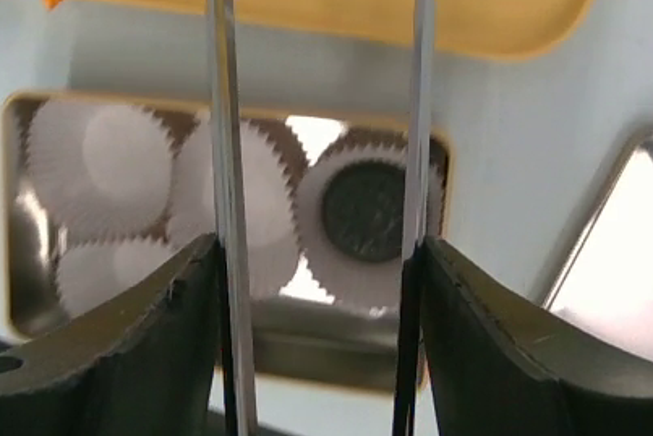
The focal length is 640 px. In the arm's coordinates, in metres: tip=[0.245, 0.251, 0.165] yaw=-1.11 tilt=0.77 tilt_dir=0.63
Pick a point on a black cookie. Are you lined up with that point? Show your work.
Black cookie: at (367, 208)
Spot straight below the gripper: (373, 174)
Offset right in the picture: about -0.003 m
Offset up in the picture: about -0.015 m
Picture right, in the arm's axes = (cos(yaw), sin(yaw)) = (cos(-1.11), sin(-1.11)) = (0.445, -0.896)
Picture up, in the arm's axes = (-sin(yaw), cos(yaw)) = (0.896, 0.445)
Move = offset right * picture right + offset up * picture up = -0.003 * (0.445, -0.896) + (-0.015) * (0.896, 0.445) = (-0.015, -0.004) m
Goal = tip + move = (0.245, 0.251) + (-0.015, -0.004) = (0.230, 0.247) m
Distance to move = sqrt((-0.015)^2 + (-0.004)^2) = 0.016 m
Lined up (within 0.02 m)? 0.016 < 0.02, so yes
